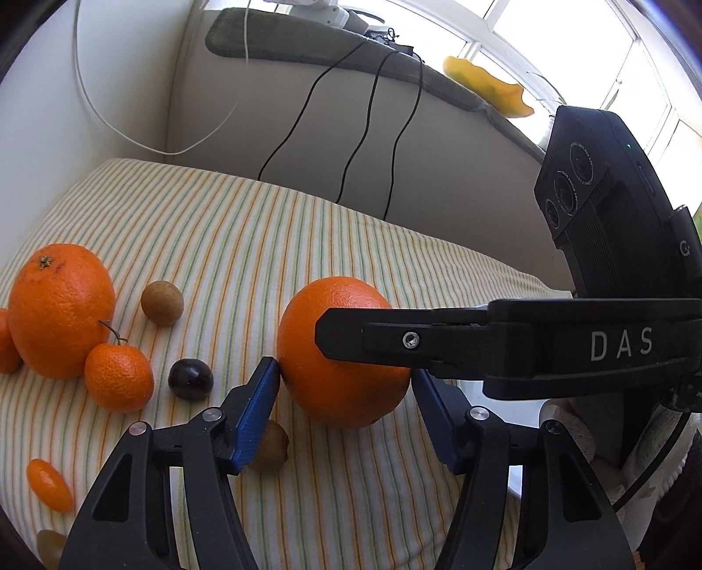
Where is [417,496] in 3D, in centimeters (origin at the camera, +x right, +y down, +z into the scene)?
(4.1, 12.0, 12.3)

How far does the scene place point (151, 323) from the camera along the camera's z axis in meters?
0.13

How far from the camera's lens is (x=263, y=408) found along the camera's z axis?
0.297 ft

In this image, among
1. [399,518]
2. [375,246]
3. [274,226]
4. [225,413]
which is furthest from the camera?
[375,246]

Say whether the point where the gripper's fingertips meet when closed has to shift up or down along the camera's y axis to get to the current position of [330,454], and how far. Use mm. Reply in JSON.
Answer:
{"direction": "down", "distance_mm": 52}

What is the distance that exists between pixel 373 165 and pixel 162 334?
36.8 centimetres

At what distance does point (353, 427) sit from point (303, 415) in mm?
37

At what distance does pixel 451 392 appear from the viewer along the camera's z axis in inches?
3.47

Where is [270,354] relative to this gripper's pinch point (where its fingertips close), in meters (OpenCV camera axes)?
(-0.044, 0.002, 0.022)

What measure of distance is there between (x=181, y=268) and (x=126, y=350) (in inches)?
3.25

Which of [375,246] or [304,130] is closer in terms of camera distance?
[375,246]

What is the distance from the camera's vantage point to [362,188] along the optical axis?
41.8 centimetres

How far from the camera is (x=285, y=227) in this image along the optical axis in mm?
223

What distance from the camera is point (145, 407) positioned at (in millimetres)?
101

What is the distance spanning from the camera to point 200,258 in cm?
17.1

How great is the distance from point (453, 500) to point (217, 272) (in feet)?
0.72

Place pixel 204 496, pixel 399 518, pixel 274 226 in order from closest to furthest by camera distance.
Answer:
pixel 204 496
pixel 399 518
pixel 274 226

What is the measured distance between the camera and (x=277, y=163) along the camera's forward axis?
36.4 centimetres

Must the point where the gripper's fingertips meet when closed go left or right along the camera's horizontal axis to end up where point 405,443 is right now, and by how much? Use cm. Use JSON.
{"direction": "right", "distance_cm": 3.6}

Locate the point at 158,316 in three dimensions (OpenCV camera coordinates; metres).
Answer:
(-0.106, 0.013, 0.125)

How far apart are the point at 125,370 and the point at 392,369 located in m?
0.12

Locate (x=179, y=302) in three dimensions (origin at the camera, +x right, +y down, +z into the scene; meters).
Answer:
(-0.093, 0.006, 0.131)

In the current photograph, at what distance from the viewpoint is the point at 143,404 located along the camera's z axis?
0.09 metres

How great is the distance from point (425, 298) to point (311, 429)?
0.15 meters

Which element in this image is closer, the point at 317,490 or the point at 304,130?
the point at 317,490

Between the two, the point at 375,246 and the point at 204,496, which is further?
the point at 375,246

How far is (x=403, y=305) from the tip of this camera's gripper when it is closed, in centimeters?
10.5
